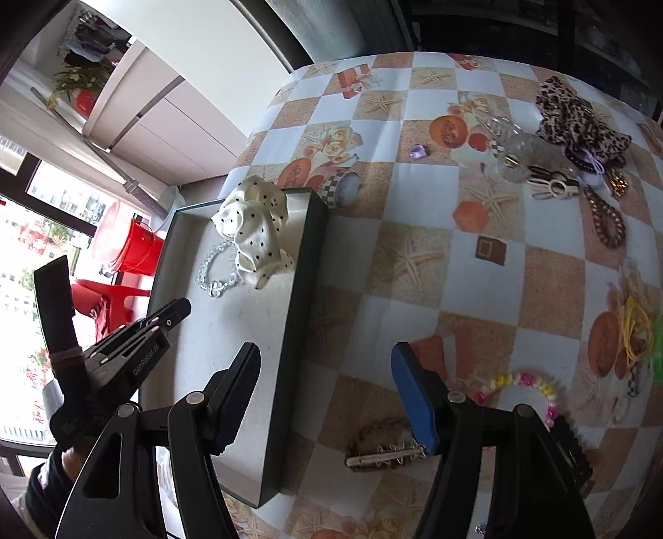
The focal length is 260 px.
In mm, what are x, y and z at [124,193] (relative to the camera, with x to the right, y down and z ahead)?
(-1242, -560, 1149)

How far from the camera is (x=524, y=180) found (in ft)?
0.532

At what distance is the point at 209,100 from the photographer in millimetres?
485

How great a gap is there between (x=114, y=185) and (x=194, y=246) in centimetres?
147.4

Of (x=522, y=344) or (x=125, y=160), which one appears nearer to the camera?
(x=522, y=344)

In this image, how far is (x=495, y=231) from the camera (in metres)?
0.168

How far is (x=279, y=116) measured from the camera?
1.046 feet

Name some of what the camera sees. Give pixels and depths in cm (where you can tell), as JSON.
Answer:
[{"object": "pastel bead bracelet", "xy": [526, 380]}, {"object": "leopard scrunchie", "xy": [580, 120]}, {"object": "brown chain", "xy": [605, 219]}, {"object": "checked tablecloth", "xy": [414, 256], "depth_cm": 19.4}, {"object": "brown hair clip", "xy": [376, 458], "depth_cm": 15.9}]

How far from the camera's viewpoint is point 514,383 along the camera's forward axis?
0.442 ft

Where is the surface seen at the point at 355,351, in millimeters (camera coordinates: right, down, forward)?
(24, 54, 194)

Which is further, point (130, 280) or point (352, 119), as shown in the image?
point (130, 280)

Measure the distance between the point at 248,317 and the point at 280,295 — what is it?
40mm

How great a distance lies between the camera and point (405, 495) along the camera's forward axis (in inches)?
5.64

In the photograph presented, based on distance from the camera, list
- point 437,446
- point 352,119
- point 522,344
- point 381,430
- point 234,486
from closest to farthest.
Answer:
point 437,446 < point 522,344 < point 381,430 < point 234,486 < point 352,119

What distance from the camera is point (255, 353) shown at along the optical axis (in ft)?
0.370

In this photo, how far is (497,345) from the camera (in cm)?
15.0

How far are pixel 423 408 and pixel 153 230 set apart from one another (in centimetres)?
174.0

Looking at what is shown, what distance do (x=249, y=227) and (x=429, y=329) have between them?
0.151 metres
